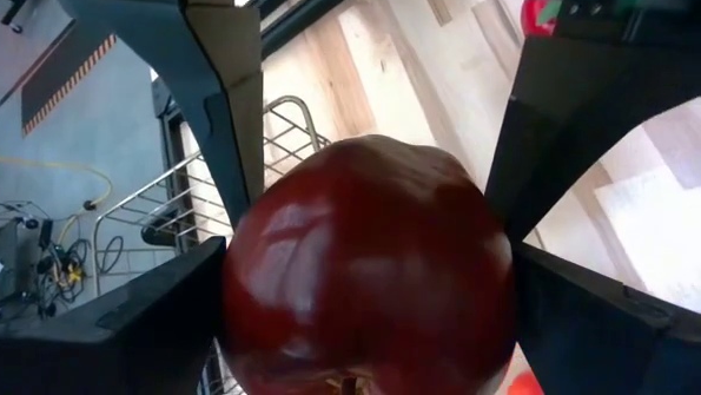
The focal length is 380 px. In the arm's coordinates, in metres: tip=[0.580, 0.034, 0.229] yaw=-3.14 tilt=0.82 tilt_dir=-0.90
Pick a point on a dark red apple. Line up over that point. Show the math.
Dark red apple: pixel (366, 264)
Where the gripper would land: (362, 252)
Offset right in the image ~ 0.019 m
Offset up in the image ~ -0.005 m
Image right, in the arm's axes = (cos(yaw), sin(yaw)) = (cos(-3.14), sin(-3.14)) = (-1.000, -0.002)
Image up, in the arm's axes = (-sin(yaw), cos(yaw)) = (0.002, -1.000)
Move = offset right * image right + offset up * image up = 0.019 * (-1.000, -0.002) + (-0.005) * (0.002, -1.000) = (-0.019, 0.005) m
Goal = tip + move = (0.580, 0.034) + (-0.019, 0.005) = (0.561, 0.039) m
Length of the move = sqrt((-0.019)**2 + 0.005**2) = 0.01965 m
Lined up already (within 0.02 m)? 0.01965 < 0.02, so yes
